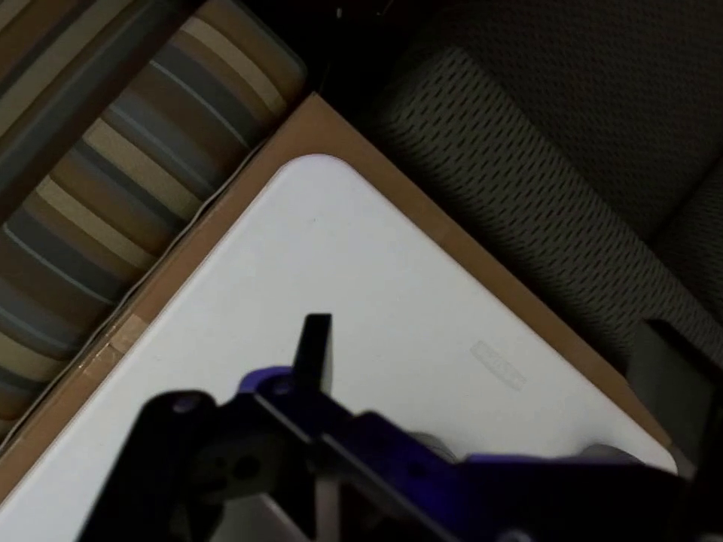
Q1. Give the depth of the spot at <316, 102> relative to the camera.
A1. Around 56.4 centimeters.

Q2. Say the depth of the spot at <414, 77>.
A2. Roughly 61.8 centimeters.

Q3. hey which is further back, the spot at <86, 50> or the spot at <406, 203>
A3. The spot at <86, 50> is further away.

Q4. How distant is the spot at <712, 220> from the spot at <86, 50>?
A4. About 92.4 centimeters.

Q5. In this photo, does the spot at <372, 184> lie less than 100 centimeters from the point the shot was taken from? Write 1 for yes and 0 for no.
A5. 1

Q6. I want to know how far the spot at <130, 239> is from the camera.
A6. Estimated at 55.3 centimeters.

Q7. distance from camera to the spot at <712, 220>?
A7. Around 85.1 centimeters.

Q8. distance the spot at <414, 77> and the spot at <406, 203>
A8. They're about 15.0 centimeters apart.

